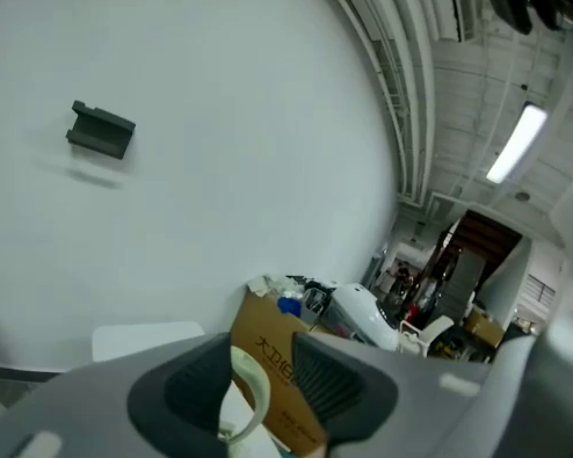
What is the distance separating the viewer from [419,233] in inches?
161.24

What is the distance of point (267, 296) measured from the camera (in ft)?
2.778

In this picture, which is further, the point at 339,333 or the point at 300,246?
the point at 300,246

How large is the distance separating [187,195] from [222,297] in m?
0.541

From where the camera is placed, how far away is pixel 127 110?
0.335m

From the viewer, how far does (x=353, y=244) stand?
2051mm

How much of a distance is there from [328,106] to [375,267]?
3143mm

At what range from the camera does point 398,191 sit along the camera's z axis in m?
3.259

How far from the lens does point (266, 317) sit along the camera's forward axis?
0.809 meters

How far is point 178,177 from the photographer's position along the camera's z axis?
51.6 cm

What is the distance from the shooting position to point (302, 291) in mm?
978

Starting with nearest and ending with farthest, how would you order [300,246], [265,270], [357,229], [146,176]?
[146,176]
[265,270]
[300,246]
[357,229]

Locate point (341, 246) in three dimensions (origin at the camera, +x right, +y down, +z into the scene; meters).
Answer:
(0.569, 0.173, 1.793)

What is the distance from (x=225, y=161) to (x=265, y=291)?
2.123 feet

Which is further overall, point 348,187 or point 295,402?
point 348,187

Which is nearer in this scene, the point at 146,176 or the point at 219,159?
the point at 146,176

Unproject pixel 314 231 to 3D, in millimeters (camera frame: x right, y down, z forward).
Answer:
(206, 15, 1277)

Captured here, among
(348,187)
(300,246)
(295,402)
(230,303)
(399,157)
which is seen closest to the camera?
(295,402)

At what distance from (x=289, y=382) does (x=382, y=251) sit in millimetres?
3465

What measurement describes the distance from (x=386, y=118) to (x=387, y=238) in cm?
300.0

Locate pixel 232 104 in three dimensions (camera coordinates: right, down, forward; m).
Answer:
(-0.185, -0.471, 0.573)

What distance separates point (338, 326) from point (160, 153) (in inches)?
39.26

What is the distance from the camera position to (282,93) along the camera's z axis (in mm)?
714
